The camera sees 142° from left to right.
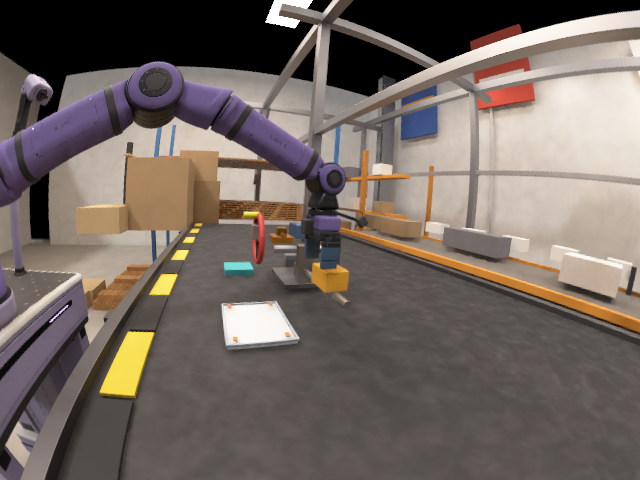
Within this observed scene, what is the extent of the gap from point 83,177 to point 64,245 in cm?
169.9

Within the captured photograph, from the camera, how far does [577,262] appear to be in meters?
1.04

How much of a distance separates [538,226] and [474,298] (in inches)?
120.89

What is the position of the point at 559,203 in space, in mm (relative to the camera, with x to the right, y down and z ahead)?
(3191, -486, 2375)

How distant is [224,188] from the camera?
556.1 cm

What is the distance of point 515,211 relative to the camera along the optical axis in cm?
306.2

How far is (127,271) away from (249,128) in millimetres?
3660

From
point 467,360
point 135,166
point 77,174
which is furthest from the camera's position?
point 77,174

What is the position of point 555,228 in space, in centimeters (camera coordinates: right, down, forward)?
(315.8, -15.4, 245.1)

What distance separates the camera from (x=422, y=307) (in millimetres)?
801

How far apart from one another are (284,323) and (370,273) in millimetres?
655

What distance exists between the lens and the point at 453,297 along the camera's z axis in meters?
0.90

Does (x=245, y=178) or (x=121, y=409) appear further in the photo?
(x=245, y=178)

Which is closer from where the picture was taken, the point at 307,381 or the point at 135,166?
the point at 307,381

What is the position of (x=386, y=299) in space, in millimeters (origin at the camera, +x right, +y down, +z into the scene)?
(232, 208, 868)

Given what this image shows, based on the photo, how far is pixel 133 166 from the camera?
1.80 metres

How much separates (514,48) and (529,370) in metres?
0.82

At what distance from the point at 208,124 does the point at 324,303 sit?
0.61m

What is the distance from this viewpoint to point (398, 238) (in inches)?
116.59

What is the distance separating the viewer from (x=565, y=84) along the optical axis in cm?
192.5

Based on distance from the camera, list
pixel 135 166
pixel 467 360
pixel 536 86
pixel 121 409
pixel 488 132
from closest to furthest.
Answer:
pixel 121 409 → pixel 467 360 → pixel 135 166 → pixel 536 86 → pixel 488 132

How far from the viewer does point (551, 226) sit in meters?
2.51

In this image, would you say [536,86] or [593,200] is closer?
[593,200]
